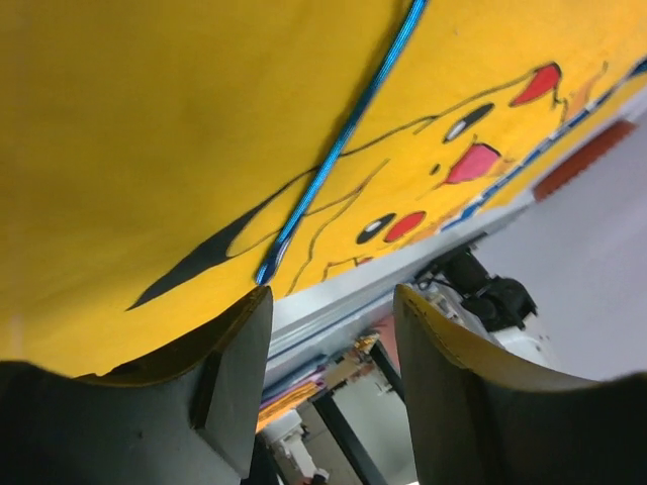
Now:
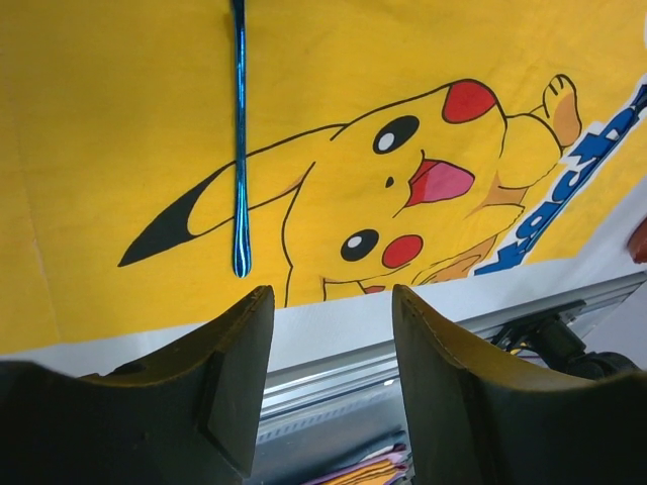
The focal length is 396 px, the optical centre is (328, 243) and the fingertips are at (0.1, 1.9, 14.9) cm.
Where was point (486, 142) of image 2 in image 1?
[527, 124]
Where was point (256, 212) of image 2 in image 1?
[308, 219]
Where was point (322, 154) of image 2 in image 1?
[400, 149]
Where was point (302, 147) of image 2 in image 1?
[387, 144]
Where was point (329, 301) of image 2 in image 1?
[325, 281]
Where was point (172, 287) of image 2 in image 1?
[181, 312]
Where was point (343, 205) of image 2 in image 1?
[387, 198]
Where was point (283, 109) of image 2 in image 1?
[396, 104]
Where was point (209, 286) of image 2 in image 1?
[224, 299]
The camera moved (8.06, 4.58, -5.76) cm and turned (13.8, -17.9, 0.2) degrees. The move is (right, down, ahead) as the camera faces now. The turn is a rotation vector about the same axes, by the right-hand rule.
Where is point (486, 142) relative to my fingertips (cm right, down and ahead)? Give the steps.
In image 1: (527, 124)
Lens distortion: small
With the camera's turn undone = (527, 124) rotated by (-13.8, 17.9, -0.2) degrees = (701, 206)
Shift in x = 701 - 486 = 215 px
Pixels from centre = 701 - 328 = 373 px
Depth = (focal length * move right - pixels from centre * move ahead) / shift = (396 * 8.06 - 373 * (-5.76)) / 215 = (3191.76 - (-2148.48)) / 215 = 5340.24 / 215 = 24.8 cm
Right of the camera = (x - centre x) * depth / focal length = (486 - 328) * 24.8 / 396 = 9.9 cm
Down from the camera = (y - centre y) * depth / focal length = (142 - 243) * 24.8 / 396 = -6.3 cm
Offset = (right, down, depth) - fingertips = (9.9, -6.3, 24.8) - (0.1, 1.9, 14.9) = (9.8, -8.2, 9.9) cm
Between the fingers? no
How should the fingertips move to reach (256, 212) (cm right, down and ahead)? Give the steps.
In image 1: (308, 219)
Lens distortion: small
With the camera's turn undone = (308, 219) rotated by (-13.8, 17.9, -0.2) degrees = (436, 317)
Shift in x = 436 - 256 = 180 px
Pixels from centre = 436 - 328 = 108 px
Depth = (focal length * move right - pixels from centre * move ahead) / shift = (396 * 8.06 - 108 * (-5.76)) / 180 = (3191.76 - (-622.08)) / 180 = 3813.84 / 180 = 21.2 cm
Right of the camera = (x - centre x) * depth / focal length = (256 - 328) * 21.2 / 396 = -3.9 cm
Down from the camera = (y - centre y) * depth / focal length = (212 - 243) * 21.2 / 396 = -1.7 cm
Offset = (right, down, depth) - fingertips = (-3.9, -1.7, 21.2) - (0.1, 1.9, 14.9) = (-4.0, -3.6, 6.3) cm
Between the fingers? no
